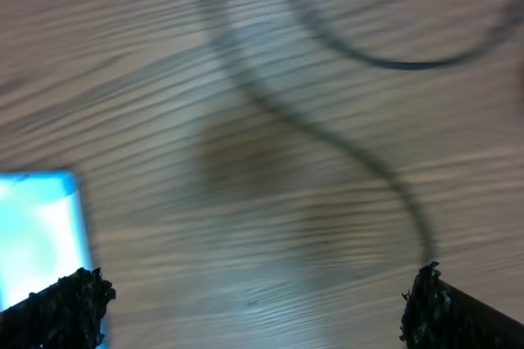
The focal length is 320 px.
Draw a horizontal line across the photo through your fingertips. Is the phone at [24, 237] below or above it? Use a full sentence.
The phone at [24, 237] appears above the fingertips in the photo.
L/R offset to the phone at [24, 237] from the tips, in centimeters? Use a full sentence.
The lateral offset of the phone at [24, 237] from the gripper fingertips is 17.8cm left.
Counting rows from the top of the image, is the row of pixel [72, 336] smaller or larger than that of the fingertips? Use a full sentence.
The row number is larger for pixel [72, 336].
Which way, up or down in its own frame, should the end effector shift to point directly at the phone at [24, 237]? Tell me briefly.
Shift down.
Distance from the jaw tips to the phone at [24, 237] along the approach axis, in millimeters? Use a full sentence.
For the fingertips to be even with the phone at [24, 237], the arm must advance 120mm.
